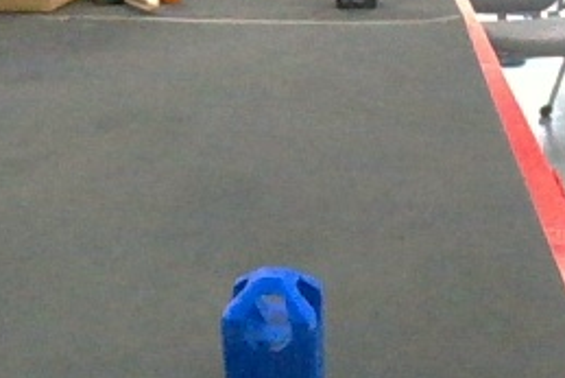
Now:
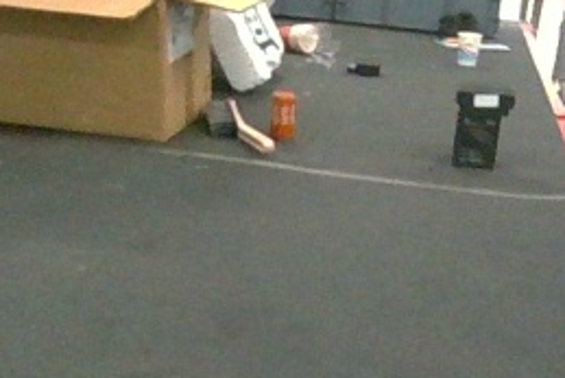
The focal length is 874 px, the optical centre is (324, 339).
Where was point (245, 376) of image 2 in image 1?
[120, 152]
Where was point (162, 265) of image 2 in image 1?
[43, 89]
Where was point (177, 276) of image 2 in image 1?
[58, 94]
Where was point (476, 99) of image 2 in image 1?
out of view
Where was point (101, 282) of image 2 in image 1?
out of view
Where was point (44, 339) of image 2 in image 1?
out of view
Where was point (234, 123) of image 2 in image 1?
out of view
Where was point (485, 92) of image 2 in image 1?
out of view
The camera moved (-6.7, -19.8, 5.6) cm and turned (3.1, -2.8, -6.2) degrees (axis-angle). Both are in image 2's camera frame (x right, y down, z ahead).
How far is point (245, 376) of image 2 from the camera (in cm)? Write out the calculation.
Same point in image 1: (120, 152)
Lens distortion: small
Corrected for the turn = (120, 152) rotated by (-3.1, 2.8, 6.2) degrees = (185, 184)
Shift in y = 184 - 376 = -192 px
Pixels from centre = 184 - 339 = -155 px
Depth = (focal length × move down - pixels from centre × move ahead) / shift = (874 × (-19.8) - (-155) × 5.6) / (-192) = (-17305.2 - (-868)) / (-192) = -16437.2 / (-192) = 85.6 cm
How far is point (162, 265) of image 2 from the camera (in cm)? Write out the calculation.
Same point in image 1: (43, 89)
Lens distortion: small
Corrected for the turn = (43, 89) rotated by (-3.1, 2.8, 6.2) degrees = (118, 117)
Shift in y = 117 - 265 = -148 px
Pixels from centre = 117 - 339 = -222 px
Depth = (focal length × move down - pixels from centre × move ahead) / shift = (874 × (-19.8) - (-222) × 5.6) / (-148) = (-17305.2 - (-1243.2)) / (-148) = -16062 / (-148) = 108.5 cm
